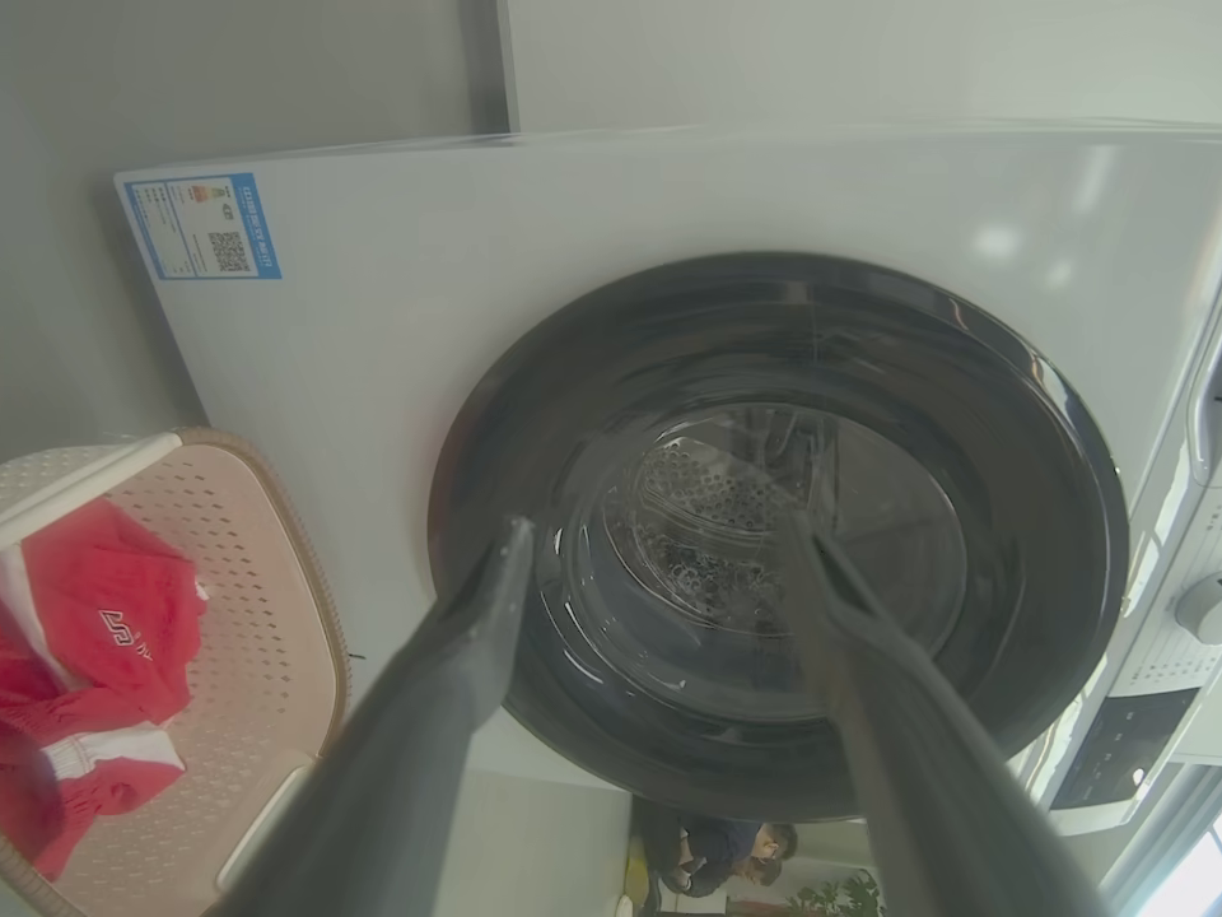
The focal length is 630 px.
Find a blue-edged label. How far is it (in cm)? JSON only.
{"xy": [201, 220], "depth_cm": 42.3}
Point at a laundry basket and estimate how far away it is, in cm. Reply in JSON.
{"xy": [185, 479], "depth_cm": 41.1}
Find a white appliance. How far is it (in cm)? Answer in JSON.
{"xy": [1203, 265], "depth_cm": 33.0}
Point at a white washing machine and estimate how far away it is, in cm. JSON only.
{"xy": [999, 341], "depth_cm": 33.8}
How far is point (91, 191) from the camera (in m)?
0.43
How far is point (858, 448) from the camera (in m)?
0.43
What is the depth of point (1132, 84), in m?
0.81
